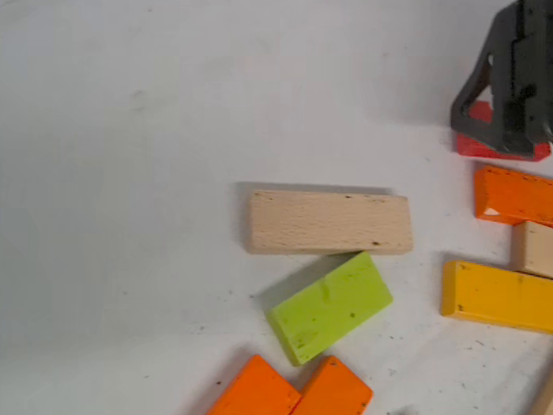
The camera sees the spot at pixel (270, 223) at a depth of 27.0 cm.
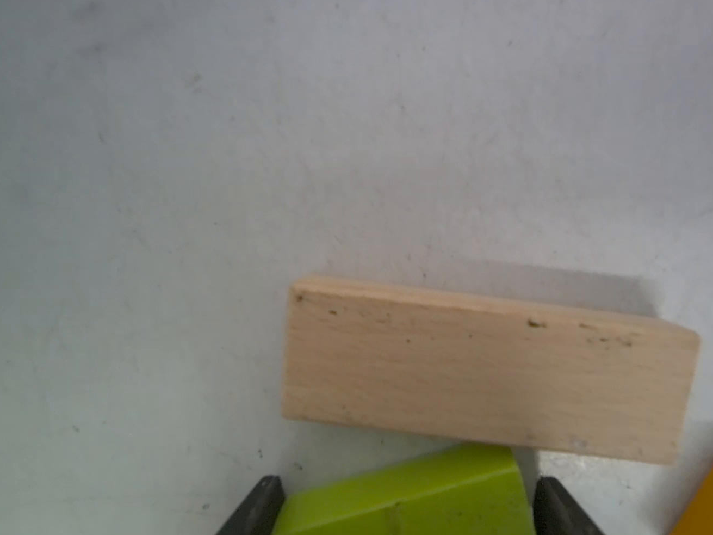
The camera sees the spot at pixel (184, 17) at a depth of 8.6 cm.
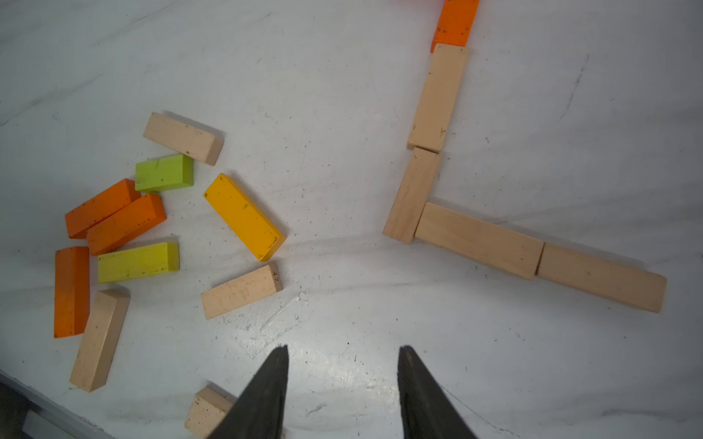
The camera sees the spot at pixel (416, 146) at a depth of 21.4 cm.
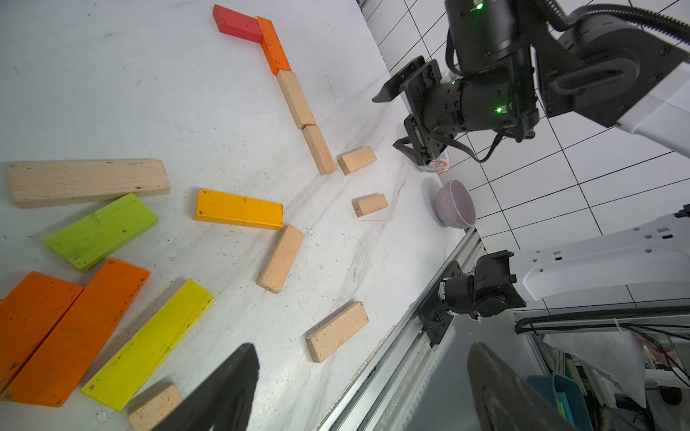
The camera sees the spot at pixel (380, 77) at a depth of 62.8 cm.
